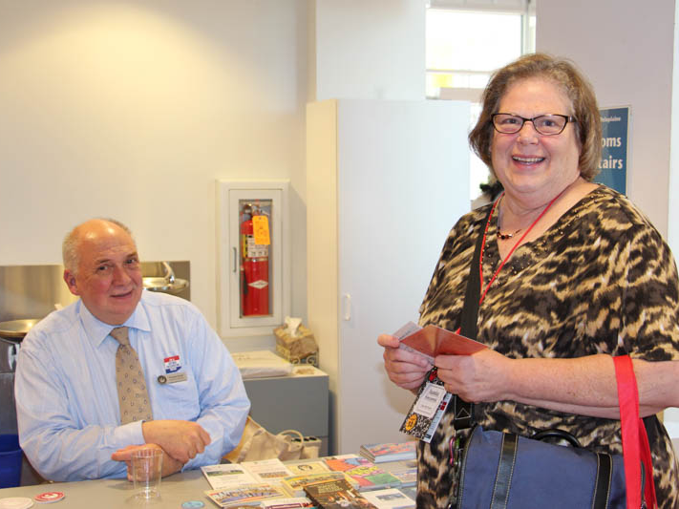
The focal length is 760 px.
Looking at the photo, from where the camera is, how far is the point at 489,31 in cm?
574

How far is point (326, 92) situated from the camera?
15.8ft

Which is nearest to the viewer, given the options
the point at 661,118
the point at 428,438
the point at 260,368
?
the point at 428,438

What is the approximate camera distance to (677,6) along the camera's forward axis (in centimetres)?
206

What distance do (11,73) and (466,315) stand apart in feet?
12.2

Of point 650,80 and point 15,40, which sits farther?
point 15,40

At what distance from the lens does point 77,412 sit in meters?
2.48

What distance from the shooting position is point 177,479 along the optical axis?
2.22 meters

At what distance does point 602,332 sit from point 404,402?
10.2 feet

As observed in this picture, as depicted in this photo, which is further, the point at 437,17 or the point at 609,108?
the point at 437,17

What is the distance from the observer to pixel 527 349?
1487 mm

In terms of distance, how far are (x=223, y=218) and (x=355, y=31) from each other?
145 cm

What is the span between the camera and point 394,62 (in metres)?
4.97

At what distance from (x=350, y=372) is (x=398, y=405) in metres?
0.35

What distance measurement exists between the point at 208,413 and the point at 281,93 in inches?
111

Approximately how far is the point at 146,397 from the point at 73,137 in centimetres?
248

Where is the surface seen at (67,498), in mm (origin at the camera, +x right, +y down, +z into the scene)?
(-737, 660, 2070)

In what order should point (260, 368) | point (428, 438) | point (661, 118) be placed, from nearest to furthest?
point (428, 438) → point (661, 118) → point (260, 368)

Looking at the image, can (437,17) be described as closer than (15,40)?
No

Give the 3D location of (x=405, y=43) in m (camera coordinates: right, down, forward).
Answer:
(0.43, -1.38, 4.99)

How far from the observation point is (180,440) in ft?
7.53

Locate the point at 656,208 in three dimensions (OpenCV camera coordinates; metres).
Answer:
(0.88, -0.13, 2.14)

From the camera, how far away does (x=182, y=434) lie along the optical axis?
2.31 m
